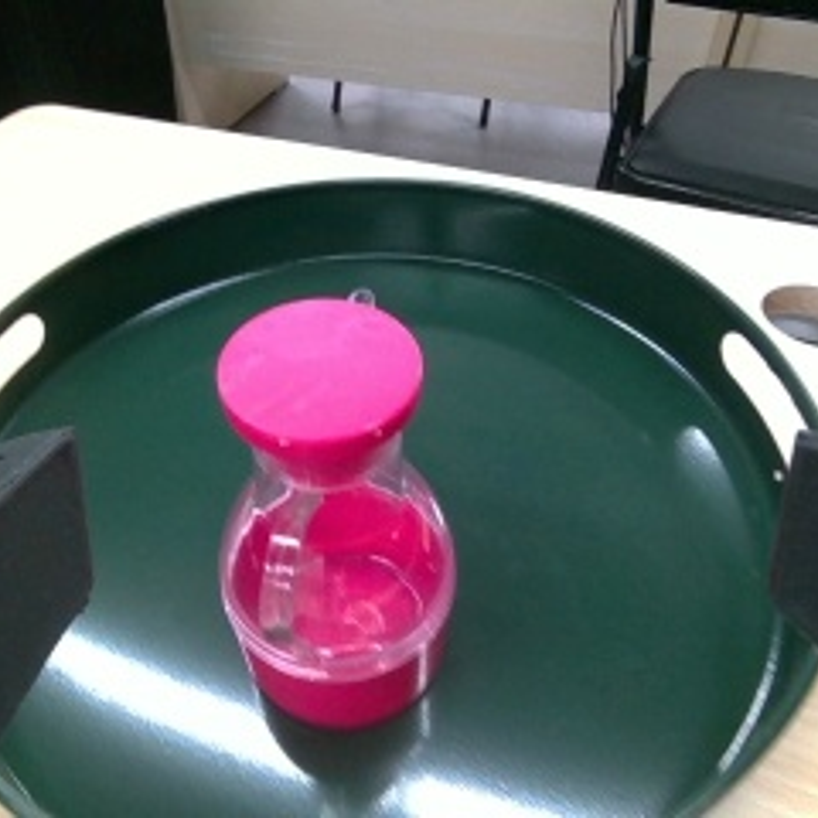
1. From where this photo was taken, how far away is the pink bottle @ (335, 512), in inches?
About 6.4in.
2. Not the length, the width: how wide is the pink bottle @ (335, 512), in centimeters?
About 5.2cm.
